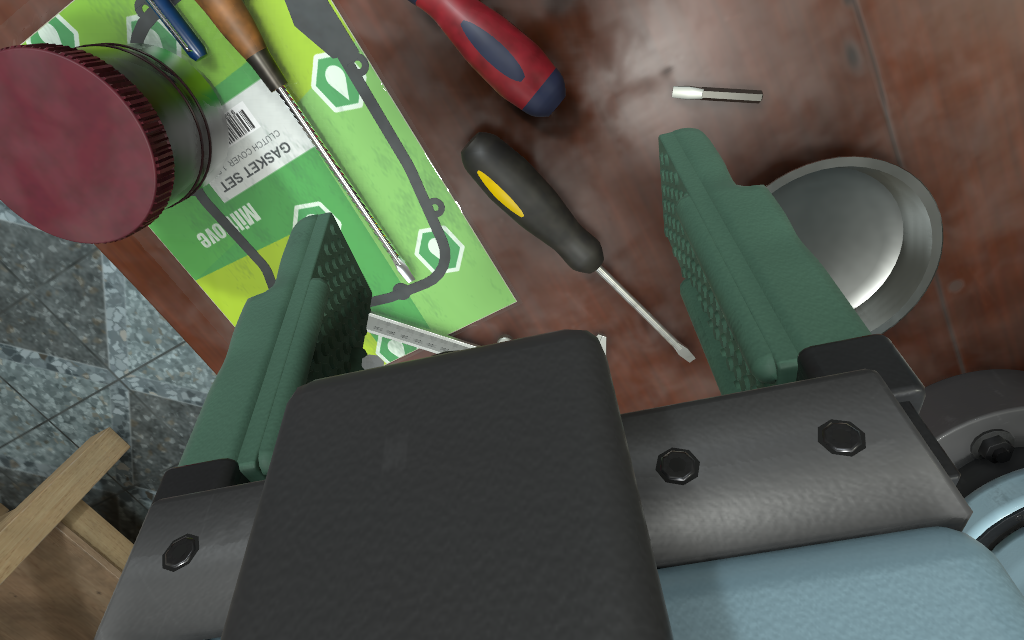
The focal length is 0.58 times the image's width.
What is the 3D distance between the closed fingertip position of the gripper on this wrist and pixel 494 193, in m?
0.211

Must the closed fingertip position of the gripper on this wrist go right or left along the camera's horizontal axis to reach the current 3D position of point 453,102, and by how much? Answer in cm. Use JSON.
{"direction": "left", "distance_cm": 3.3}

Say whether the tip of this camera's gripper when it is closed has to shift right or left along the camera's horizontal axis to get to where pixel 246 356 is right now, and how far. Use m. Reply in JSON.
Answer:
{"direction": "left", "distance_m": 0.048}

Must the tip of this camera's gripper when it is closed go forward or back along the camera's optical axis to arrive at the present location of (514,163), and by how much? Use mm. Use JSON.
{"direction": "forward", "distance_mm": 199}

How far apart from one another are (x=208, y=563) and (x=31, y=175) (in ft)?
1.086

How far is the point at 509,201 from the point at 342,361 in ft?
0.786

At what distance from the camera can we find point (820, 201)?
37.9 centimetres

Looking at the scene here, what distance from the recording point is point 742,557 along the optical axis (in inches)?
2.37

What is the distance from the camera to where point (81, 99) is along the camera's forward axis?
289 mm

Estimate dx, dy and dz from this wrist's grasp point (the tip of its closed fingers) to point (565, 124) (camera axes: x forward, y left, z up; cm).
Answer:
(21.2, -3.5, 9.3)

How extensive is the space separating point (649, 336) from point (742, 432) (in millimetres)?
371

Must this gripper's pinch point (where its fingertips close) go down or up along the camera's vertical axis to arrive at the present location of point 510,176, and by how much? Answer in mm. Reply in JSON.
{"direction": "up", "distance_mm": 58}

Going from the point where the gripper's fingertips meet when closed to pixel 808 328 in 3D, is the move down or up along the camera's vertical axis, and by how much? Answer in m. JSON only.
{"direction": "down", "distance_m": 0.027}

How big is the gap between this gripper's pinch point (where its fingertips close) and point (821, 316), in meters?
0.085

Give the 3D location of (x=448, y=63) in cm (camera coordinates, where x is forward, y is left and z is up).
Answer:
(35.6, 3.7, 15.1)

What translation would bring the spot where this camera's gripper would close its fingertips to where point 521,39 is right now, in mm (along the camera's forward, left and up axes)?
(170, -7, 125)

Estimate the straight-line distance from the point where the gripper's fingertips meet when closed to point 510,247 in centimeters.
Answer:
25.3

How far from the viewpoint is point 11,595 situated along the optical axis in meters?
1.387

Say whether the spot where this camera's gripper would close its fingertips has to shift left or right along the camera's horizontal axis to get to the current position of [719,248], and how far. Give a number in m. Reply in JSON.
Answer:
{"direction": "right", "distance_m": 0.039}

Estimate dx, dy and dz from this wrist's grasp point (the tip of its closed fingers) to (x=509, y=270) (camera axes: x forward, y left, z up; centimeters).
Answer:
(26.0, -0.1, 0.8)
